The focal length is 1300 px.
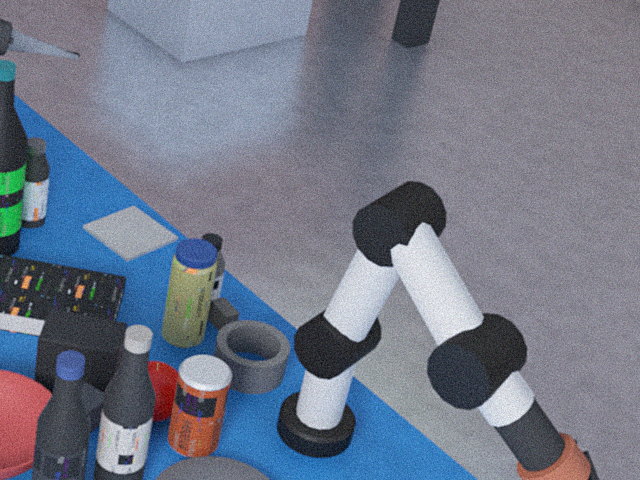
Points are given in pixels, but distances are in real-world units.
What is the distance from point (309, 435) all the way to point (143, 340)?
0.316 meters

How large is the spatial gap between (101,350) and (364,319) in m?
0.342

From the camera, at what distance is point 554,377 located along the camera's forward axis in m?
3.171

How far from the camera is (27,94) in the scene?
3.814 metres

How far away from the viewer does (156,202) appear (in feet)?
11.392

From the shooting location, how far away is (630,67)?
482.9cm

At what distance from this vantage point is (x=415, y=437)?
5.805 feet

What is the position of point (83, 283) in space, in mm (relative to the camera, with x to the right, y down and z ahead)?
(-338, 62, 1861)

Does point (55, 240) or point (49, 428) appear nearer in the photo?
point (49, 428)

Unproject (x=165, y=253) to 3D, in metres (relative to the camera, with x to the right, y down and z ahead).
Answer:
(-0.239, 0.021, 2.012)

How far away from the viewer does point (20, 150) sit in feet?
6.020

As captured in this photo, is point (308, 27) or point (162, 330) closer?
point (162, 330)

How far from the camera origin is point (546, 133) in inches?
167.30

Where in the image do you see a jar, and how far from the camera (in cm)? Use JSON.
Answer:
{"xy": [189, 293], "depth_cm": 177.1}

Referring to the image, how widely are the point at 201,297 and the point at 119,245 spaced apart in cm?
26.9

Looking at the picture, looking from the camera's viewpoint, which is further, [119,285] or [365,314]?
[119,285]

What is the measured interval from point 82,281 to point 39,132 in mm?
465

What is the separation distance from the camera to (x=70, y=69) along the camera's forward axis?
3.990 metres
